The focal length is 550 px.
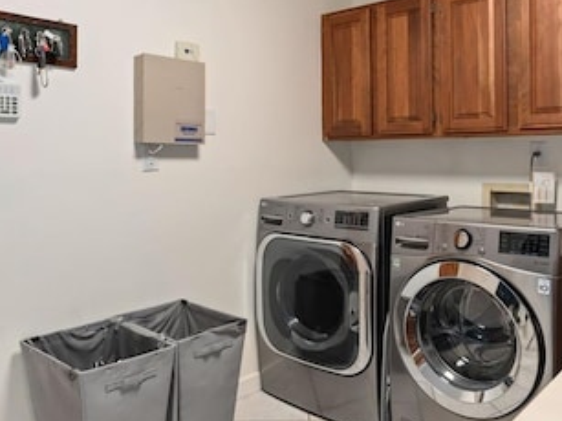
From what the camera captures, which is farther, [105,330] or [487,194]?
[487,194]

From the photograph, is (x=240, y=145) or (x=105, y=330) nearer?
(x=105, y=330)

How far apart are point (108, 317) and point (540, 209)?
200 centimetres

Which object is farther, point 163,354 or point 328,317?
point 328,317

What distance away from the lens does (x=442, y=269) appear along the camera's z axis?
212cm

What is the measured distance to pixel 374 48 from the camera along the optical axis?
2.84 m

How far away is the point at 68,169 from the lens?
2.10m

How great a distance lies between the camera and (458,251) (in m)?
2.08

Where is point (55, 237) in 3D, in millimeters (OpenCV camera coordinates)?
(-832, 92, 2083)

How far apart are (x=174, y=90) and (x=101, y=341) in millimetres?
1055

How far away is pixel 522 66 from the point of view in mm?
2302

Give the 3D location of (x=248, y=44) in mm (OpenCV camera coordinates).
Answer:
(-163, -842, 2718)

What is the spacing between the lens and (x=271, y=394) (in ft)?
9.32

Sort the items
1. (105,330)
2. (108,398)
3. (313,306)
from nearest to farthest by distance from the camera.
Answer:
(108,398)
(105,330)
(313,306)

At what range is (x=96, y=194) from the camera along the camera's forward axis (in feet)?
7.19

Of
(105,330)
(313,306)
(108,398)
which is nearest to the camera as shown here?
(108,398)

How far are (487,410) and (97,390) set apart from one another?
1382 mm

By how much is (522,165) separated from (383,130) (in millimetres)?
719

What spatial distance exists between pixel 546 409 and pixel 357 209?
65.8 inches

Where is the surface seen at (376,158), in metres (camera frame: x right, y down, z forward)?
(0.59, -0.32, 3.29)

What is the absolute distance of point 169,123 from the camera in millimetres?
2313

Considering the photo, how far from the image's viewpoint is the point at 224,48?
261cm

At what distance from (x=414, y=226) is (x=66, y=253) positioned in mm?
1362
